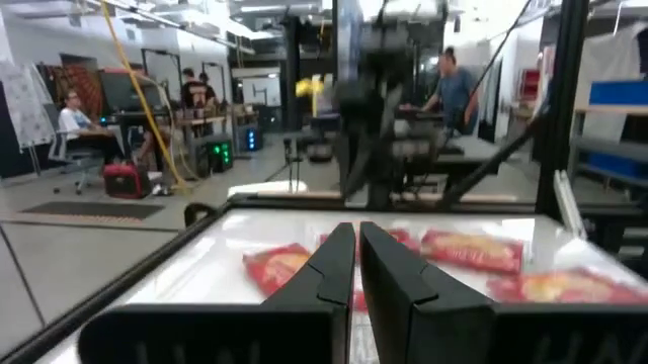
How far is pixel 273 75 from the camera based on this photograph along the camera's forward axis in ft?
17.925

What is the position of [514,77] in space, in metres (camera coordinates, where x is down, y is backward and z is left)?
(-1.750, -5.261, -3.043)

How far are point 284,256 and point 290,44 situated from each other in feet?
3.041

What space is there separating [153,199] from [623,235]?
4.133 metres

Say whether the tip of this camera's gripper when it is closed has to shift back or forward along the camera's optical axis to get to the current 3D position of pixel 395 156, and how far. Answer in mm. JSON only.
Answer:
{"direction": "forward", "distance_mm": 289}

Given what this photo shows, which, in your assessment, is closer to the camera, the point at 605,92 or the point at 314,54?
the point at 314,54

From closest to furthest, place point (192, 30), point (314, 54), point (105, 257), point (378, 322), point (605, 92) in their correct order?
1. point (378, 322)
2. point (314, 54)
3. point (105, 257)
4. point (605, 92)
5. point (192, 30)

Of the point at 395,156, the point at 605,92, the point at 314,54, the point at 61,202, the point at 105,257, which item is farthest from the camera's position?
the point at 61,202

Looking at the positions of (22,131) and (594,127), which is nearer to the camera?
(594,127)

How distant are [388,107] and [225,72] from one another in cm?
557.9

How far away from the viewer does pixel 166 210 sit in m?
3.469

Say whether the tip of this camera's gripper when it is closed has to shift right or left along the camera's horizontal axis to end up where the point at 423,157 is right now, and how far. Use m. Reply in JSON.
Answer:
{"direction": "right", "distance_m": 0.106}

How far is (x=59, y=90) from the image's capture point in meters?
4.489

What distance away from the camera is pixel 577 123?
3.052m

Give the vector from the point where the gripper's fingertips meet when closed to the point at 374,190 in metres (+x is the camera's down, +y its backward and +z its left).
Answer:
(-0.007, -0.668, -0.102)

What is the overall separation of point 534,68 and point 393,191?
5711 mm

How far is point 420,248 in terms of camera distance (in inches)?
21.99

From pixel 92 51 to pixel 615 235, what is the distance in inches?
248.47

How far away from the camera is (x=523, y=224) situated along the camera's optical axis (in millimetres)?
675

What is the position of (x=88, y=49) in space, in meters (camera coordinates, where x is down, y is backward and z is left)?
(-2.059, -4.891, 3.591)

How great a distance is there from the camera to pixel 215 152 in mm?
5088

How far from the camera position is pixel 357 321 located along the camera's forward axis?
38.3 centimetres

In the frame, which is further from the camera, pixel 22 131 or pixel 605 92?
pixel 22 131

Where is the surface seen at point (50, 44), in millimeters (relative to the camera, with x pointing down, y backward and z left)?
(-1991, -4596, 3917)

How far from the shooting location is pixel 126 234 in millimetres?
2907

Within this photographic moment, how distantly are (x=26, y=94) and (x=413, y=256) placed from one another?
577.6 centimetres

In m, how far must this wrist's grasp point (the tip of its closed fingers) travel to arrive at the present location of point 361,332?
0.291
